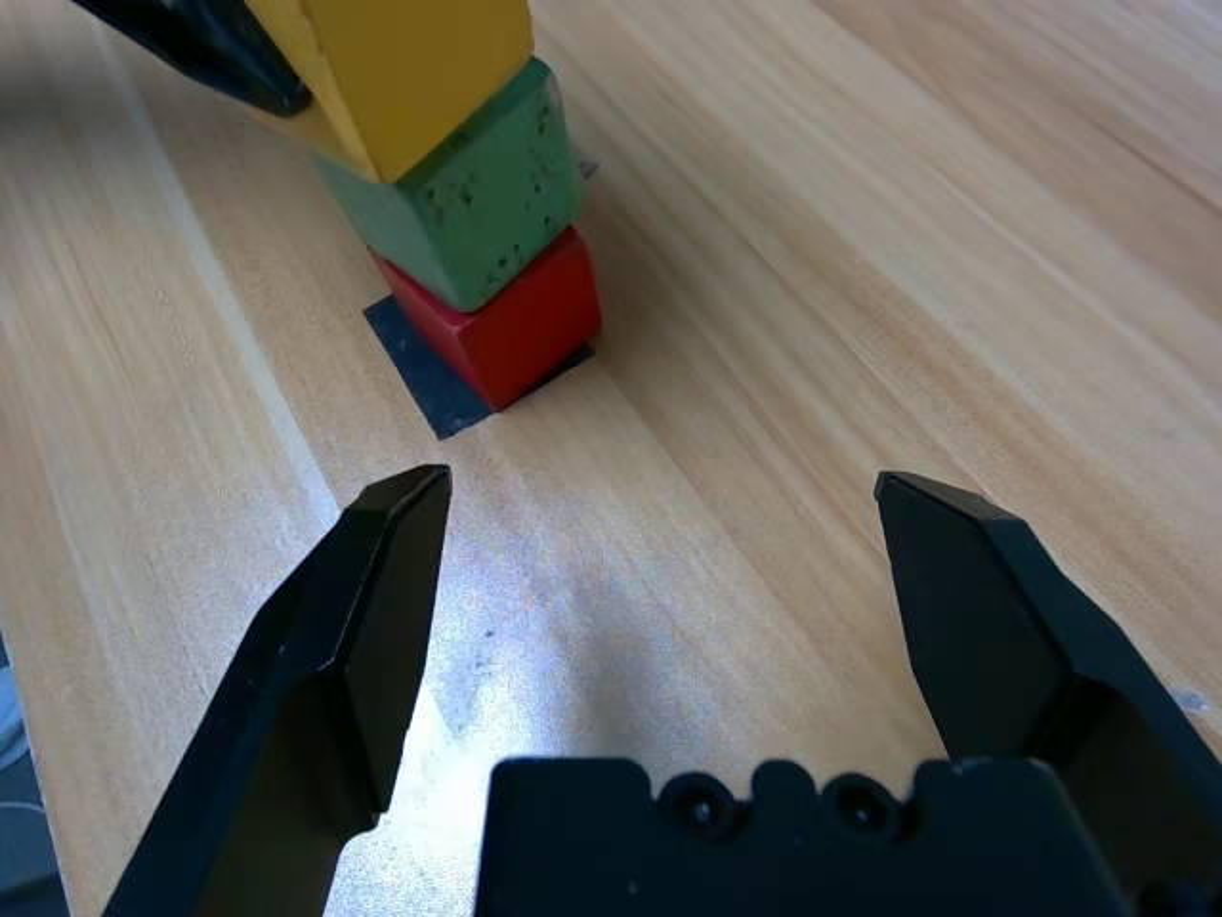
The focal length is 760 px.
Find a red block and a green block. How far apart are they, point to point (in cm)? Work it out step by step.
Red block: at (508, 323), depth: about 18.4 cm
Green block: at (468, 190), depth: about 15.0 cm
Difference across the image: about 2.1 cm
Depth difference = 18.4 - 15.0 = 3.4 cm
Distance = sqrt(difference across the image^2 + depth difference^2) = sqrt(2.1^2 + 3.4^2) = 4.0 cm
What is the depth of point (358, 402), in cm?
21.3
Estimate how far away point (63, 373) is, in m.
0.231
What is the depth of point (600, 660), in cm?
17.4
